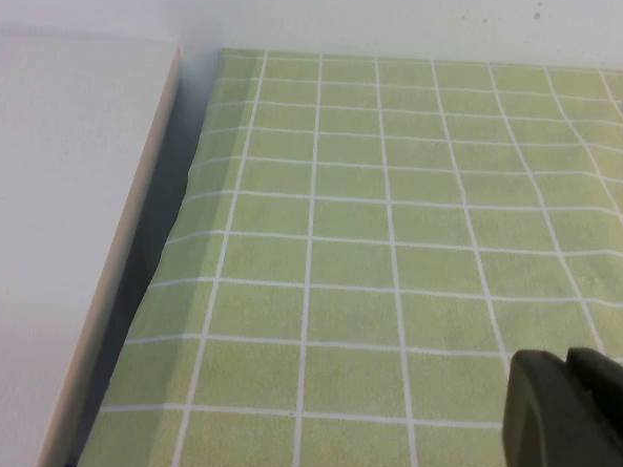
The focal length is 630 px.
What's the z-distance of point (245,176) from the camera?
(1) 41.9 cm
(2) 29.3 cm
1
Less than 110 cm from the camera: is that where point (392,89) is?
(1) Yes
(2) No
1
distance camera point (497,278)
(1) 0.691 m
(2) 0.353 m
2
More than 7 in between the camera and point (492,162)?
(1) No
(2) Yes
2
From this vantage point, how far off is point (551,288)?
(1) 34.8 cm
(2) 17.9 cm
1
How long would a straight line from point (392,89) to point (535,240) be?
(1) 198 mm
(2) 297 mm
1
